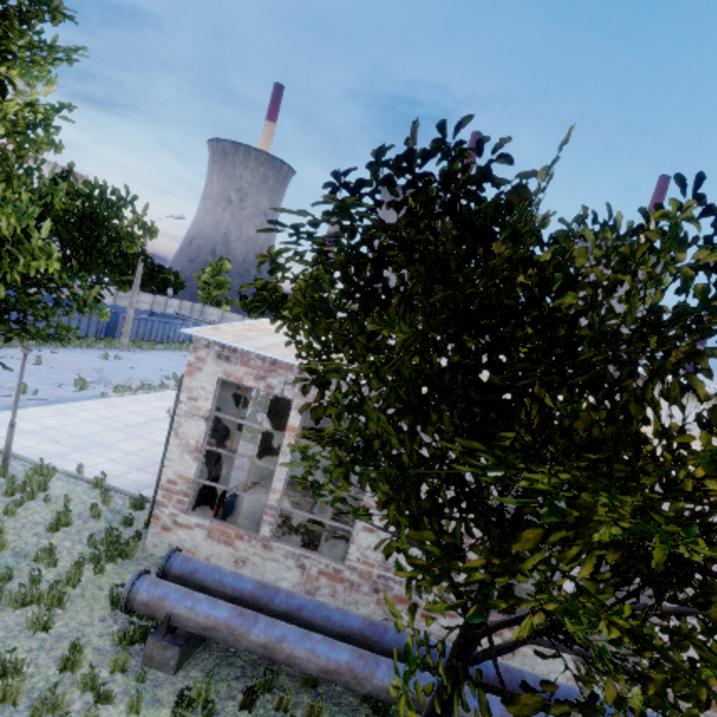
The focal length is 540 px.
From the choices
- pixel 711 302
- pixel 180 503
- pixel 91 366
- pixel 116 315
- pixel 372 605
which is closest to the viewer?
pixel 711 302

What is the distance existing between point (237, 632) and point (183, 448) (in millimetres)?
4765

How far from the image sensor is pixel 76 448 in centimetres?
1723

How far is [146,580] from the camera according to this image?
8.40 m

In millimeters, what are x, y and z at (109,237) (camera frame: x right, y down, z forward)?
(-4239, -2012, 9568)

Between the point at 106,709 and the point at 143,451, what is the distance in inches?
479

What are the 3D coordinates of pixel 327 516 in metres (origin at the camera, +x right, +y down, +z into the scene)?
(-0.97, 5.09, 16.64)

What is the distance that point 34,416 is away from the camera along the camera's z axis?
63.4 feet

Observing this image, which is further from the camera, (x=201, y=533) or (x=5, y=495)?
(x=5, y=495)

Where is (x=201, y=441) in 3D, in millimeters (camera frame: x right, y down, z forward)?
(-3376, 1852, 11589)

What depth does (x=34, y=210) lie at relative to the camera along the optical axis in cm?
830

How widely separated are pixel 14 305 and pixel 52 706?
6322mm

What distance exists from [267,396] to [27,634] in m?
25.0

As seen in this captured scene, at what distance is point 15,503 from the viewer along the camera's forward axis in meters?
12.3

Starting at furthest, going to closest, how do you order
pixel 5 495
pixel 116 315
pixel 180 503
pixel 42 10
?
pixel 116 315 → pixel 5 495 → pixel 180 503 → pixel 42 10

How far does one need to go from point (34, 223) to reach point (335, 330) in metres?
6.54

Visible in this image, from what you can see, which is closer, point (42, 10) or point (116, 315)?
point (42, 10)

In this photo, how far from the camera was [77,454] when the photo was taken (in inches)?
656

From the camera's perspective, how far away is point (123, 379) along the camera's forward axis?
29.6m

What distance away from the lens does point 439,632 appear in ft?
35.1

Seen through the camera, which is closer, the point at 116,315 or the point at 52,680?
the point at 52,680

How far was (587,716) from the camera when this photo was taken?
11.6 ft

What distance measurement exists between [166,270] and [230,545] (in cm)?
6031
